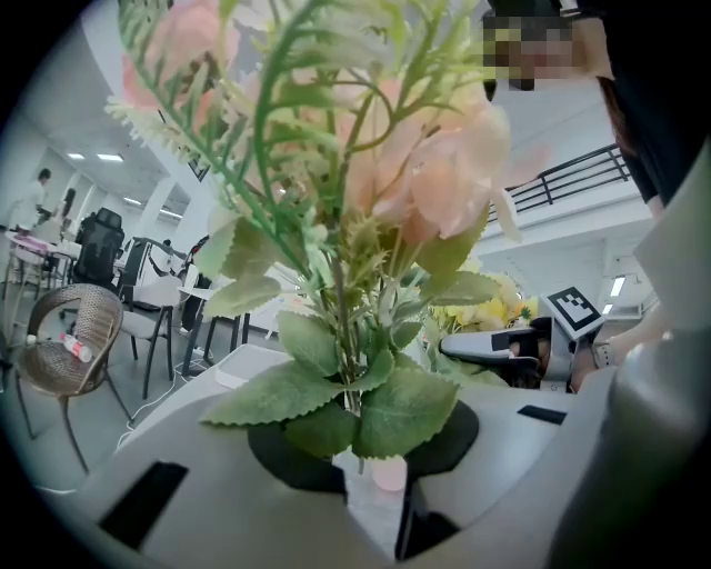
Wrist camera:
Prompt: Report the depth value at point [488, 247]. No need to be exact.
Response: About 233 cm.

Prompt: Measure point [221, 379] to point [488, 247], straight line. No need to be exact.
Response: About 331 cm.

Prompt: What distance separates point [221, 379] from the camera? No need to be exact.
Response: About 25 cm.

